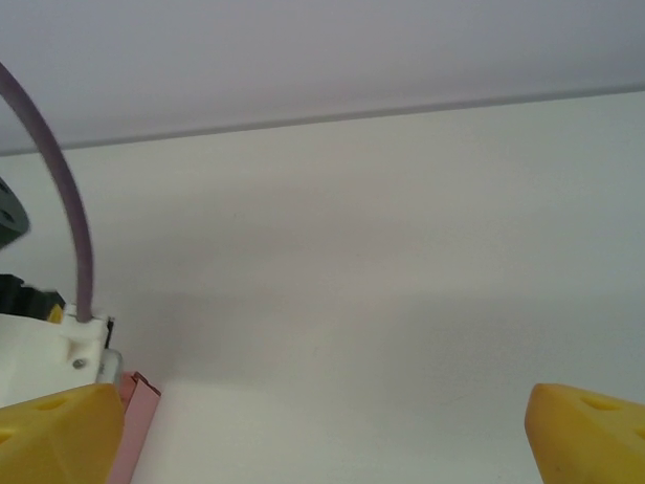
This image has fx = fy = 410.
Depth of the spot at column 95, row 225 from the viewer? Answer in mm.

524 mm

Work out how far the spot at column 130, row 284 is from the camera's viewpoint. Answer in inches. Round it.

17 in

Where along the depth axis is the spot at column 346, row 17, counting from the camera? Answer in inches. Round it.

20 in

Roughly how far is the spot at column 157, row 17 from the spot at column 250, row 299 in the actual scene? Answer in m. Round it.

0.40 m

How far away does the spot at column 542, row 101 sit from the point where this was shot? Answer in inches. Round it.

21 in

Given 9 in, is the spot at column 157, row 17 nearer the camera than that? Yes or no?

No

